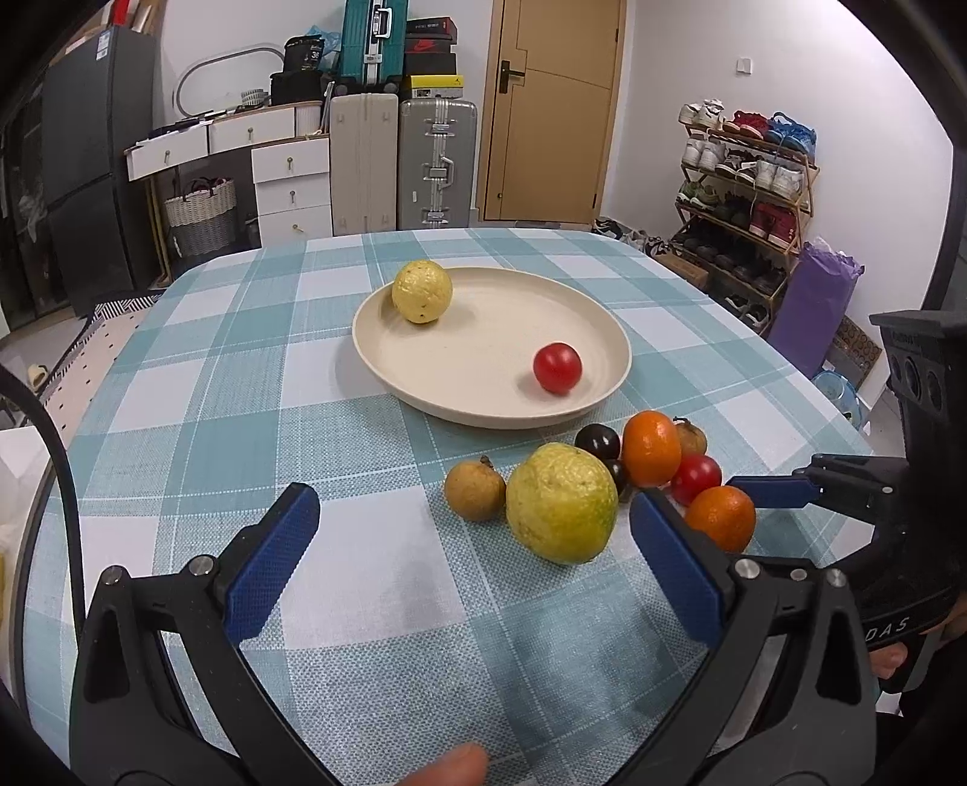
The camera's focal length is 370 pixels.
Scanning upward from the bottom edge of the image, which of the red tomato at pixel x=559, y=367 or the brown round fruit at pixel x=475, y=490 do you hit last?
the red tomato

With focus locked on the red tomato at pixel x=559, y=367, does the brown round fruit at pixel x=475, y=490 sit in front of the focus or behind the focus?
in front of the focus

If something moved straight from the lens to each object at the same pace, which trip, to the brown round fruit at pixel x=475, y=490 or the red tomato at pixel x=559, y=367, would be quicker?
the brown round fruit

